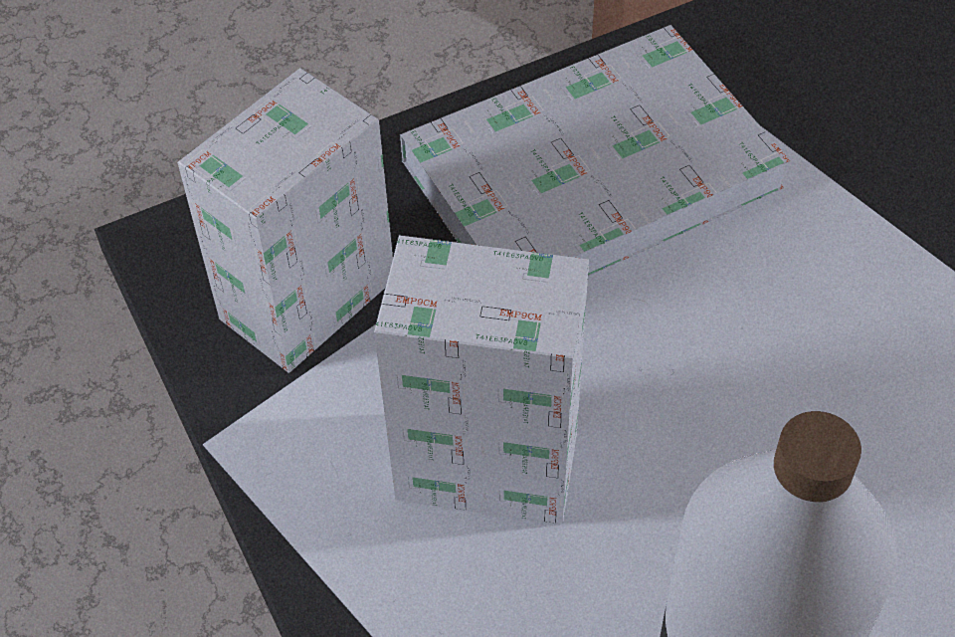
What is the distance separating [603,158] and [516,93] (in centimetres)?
8.4

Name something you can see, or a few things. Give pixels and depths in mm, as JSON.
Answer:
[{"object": "box", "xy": [291, 216], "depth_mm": 859}]

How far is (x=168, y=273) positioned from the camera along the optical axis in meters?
1.005

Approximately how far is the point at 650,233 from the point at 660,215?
0.016 meters

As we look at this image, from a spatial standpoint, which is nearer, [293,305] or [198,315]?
[293,305]

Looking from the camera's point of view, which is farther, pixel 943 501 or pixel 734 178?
pixel 734 178

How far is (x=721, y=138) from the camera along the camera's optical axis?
3.366 ft

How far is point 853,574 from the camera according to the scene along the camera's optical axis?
0.589m

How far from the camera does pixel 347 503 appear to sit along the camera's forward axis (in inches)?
35.48

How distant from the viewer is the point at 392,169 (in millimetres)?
1055

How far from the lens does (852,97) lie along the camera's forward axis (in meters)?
1.087

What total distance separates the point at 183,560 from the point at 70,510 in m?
0.173

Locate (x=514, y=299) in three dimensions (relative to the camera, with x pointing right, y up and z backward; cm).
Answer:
(1.9, 1.0, -76.9)

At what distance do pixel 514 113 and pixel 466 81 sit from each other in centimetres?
138.8

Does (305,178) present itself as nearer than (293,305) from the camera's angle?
Yes

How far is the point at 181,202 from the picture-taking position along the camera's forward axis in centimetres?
104.1

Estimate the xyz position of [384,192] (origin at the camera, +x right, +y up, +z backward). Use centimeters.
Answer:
(-5.7, 7.7, -92.5)

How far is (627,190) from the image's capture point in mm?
1001
